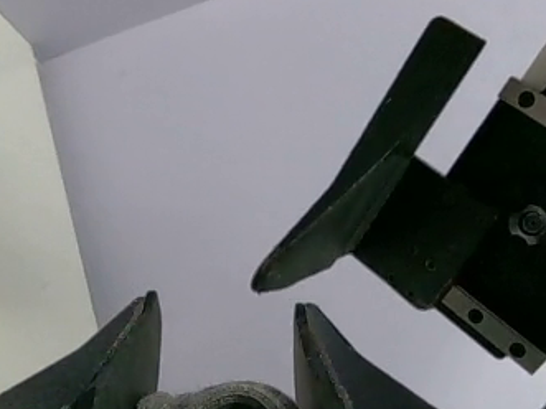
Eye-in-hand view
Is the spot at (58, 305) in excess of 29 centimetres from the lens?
yes
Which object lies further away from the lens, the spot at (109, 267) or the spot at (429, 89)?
spot at (109, 267)
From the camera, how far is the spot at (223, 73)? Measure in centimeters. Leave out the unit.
87.4
